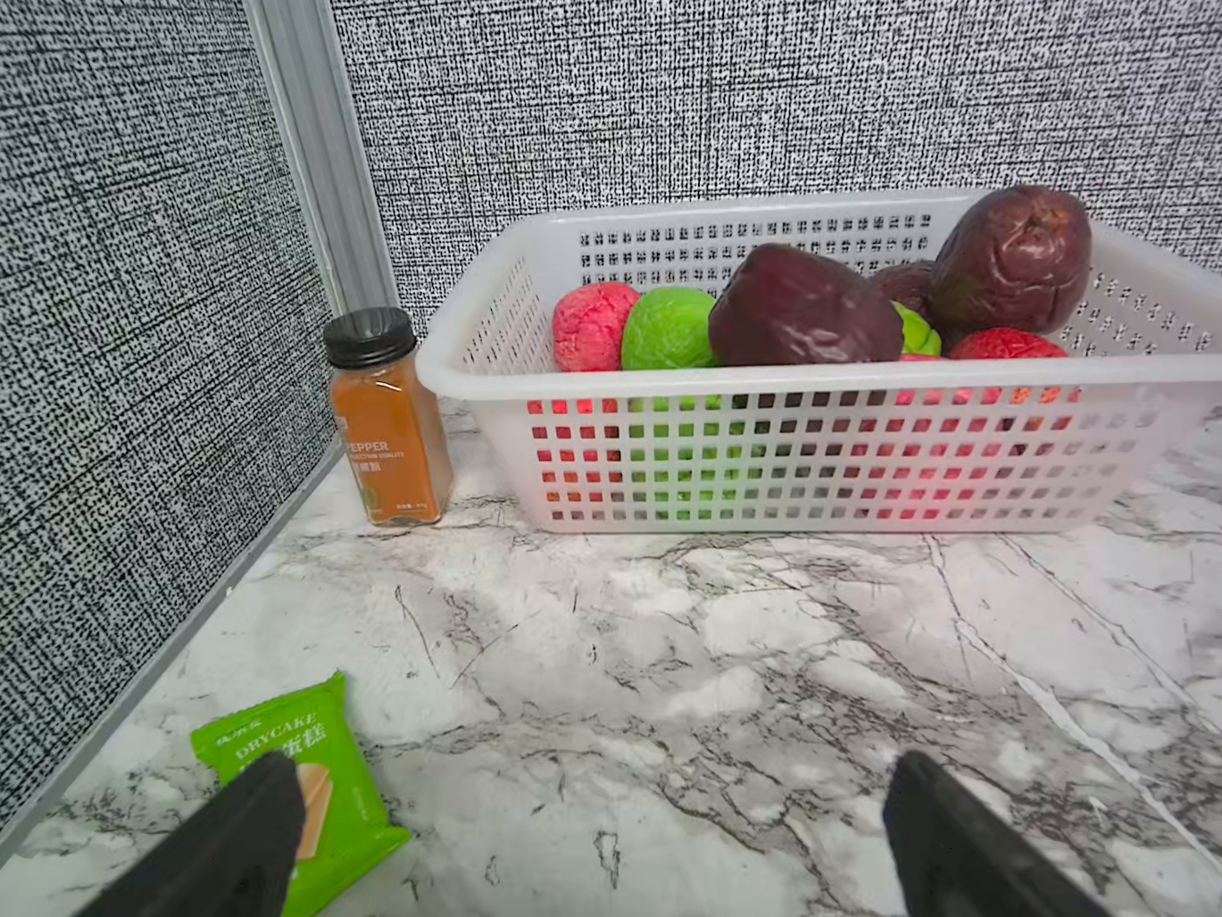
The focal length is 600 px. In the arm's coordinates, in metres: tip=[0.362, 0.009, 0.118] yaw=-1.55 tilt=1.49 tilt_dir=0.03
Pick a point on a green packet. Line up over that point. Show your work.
Green packet: at (350, 837)
Spot straight below the gripper: below the image
Gap right in the image ≈ -0.080 m
Gap up in the image ≈ 0.046 m
Image right, in the arm's axes = (cos(yaw), sin(yaw)) = (cos(-1.55), sin(-1.55)) = (0.021, -1.000)
Image up, in the arm's axes = (-sin(yaw), cos(yaw)) = (1.000, 0.021)
Move = gap right * image right + gap up * image up = -0.080 * (0.021, -1.000) + 0.046 * (1.000, 0.021) = (0.044, 0.081) m
New position = tip + move = (0.362, 0.009) + (0.044, 0.081) = (0.406, 0.090) m
Distance to move = sqrt(0.044^2 + 0.081^2) = 0.092 m
Lined up to begin with (within 0.02 m)? 0.092 >= 0.02, so no
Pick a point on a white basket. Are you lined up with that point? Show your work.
White basket: at (868, 445)
Spot straight below the gripper: below the image
Gap right in the image ≈ 0.116 m
Gap up in the image ≈ 0.158 m
Image right, in the arm's axes = (cos(yaw), sin(yaw)) = (cos(-1.55), sin(-1.55)) = (0.021, -1.000)
Image up, in the arm's axes = (-sin(yaw), cos(yaw)) = (1.000, 0.021)
Move = gap right * image right + gap up * image up = 0.116 * (0.021, -1.000) + 0.158 * (1.000, 0.021) = (0.160, -0.113) m
New position = tip + move = (0.362, 0.009) + (0.160, -0.113) = (0.522, -0.104) m
Distance to move = sqrt(0.160^2 + (-0.113)^2) = 0.196 m
Lined up (within 0.02 m)? 0.196 >= 0.02, so no
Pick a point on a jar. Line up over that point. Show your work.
Jar: at (386, 409)
Spot straight below the gripper: below the image
Gap right in the image ≈ -0.098 m
Gap up in the image ≈ 0.200 m
Image right, in the arm's axes = (cos(yaw), sin(yaw)) = (cos(-1.55), sin(-1.55)) = (0.021, -1.000)
Image up, in the arm's axes = (-sin(yaw), cos(yaw)) = (1.000, 0.021)
Move = gap right * image right + gap up * image up = -0.098 * (0.021, -1.000) + 0.200 * (1.000, 0.021) = (0.198, 0.102) m
New position = tip + move = (0.362, 0.009) + (0.198, 0.102) = (0.560, 0.111) m
Distance to move = sqrt(0.198^2 + 0.102^2) = 0.223 m
Lined up to begin with (within 0.02 m)? 0.223 >= 0.02, so no
